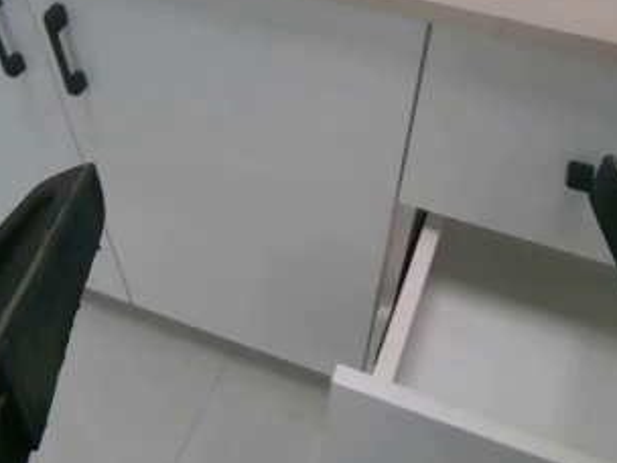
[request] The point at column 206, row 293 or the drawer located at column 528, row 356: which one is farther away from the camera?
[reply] the point at column 206, row 293
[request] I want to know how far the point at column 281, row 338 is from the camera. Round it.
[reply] 93cm
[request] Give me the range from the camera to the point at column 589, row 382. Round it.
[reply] 72cm
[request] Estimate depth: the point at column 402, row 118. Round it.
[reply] 56cm
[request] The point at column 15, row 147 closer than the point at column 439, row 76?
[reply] no
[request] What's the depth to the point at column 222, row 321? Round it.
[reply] 95cm
